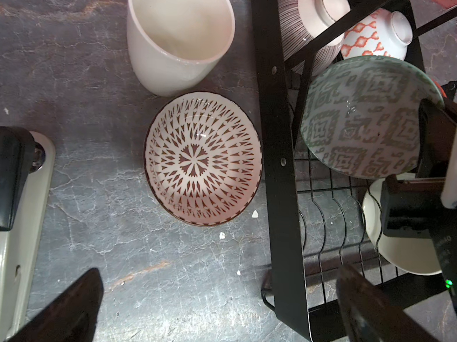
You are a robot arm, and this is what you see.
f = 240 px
end effector approach distance the dish rack seen at (318, 240) (cm): 16.8
the cream mug distance from fingertips (cm): 21.9
the dish rack seen at (318, 240) L/R of the gripper: right
